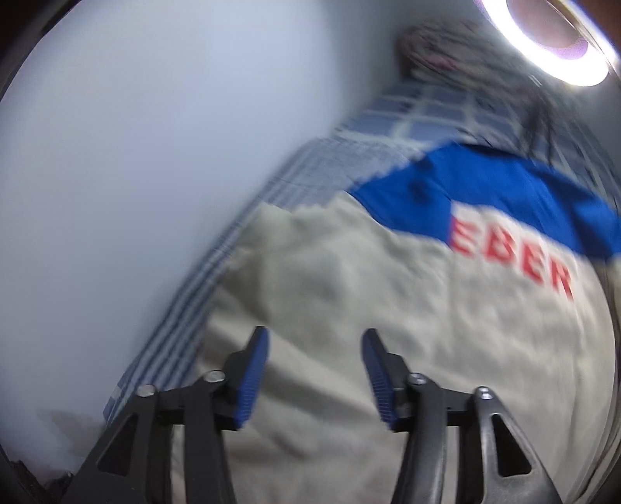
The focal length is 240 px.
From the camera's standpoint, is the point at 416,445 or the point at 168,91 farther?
the point at 168,91

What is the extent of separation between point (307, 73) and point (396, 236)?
454 mm

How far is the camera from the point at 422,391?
0.220 feet

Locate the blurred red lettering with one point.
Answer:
[533, 263]

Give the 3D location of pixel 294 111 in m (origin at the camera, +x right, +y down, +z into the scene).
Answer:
(-0.035, -0.351, 0.447)

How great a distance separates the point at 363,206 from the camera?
1.039ft

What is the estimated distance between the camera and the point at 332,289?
23.9 centimetres

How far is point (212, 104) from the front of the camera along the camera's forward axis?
0.304m

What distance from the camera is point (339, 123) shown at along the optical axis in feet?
1.899

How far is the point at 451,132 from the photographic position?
409 mm

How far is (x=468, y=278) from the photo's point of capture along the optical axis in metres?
0.233

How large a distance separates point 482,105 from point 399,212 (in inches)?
26.20

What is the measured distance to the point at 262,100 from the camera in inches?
14.77

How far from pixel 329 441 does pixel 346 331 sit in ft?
0.347

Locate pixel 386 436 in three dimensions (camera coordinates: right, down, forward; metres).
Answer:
(0.068, 0.150, 0.167)

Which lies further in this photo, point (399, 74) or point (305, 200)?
point (399, 74)

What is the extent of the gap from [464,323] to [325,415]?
167 millimetres

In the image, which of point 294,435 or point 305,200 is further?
point 305,200
